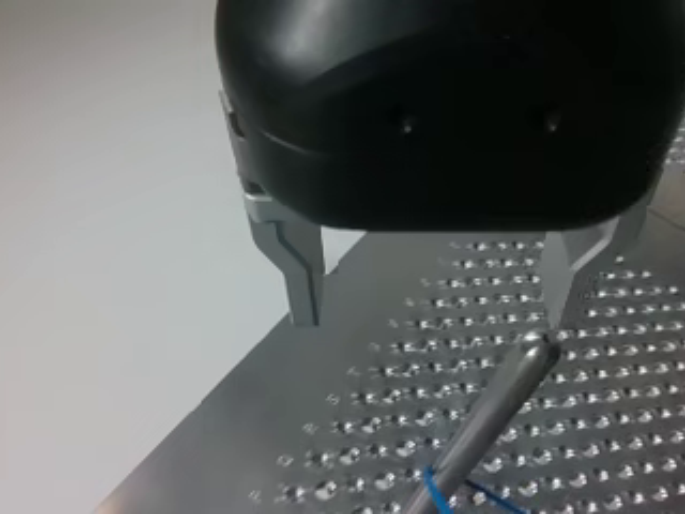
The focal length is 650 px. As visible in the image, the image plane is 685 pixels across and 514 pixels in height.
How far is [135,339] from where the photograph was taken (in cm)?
33.2

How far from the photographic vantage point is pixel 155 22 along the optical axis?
1.764 ft

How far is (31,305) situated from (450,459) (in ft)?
0.750

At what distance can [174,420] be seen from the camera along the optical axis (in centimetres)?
30.6

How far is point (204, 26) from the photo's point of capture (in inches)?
21.59

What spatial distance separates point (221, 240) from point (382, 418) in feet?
0.471

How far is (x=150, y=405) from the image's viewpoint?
30.9 centimetres

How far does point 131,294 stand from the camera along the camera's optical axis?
35.0cm

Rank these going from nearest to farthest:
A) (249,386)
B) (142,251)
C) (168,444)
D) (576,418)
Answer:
(168,444) → (249,386) → (576,418) → (142,251)

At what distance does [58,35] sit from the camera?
0.494 metres

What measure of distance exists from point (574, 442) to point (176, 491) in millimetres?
200

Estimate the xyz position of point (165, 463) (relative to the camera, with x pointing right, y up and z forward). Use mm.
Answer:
(-77, -91, 290)

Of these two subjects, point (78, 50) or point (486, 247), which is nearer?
point (486, 247)

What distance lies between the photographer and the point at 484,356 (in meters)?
0.359

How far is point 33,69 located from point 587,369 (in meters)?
0.410

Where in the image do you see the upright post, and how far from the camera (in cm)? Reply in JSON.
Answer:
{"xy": [484, 418], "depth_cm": 19.4}

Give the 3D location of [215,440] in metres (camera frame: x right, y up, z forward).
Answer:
(-0.058, -0.084, 0.301)
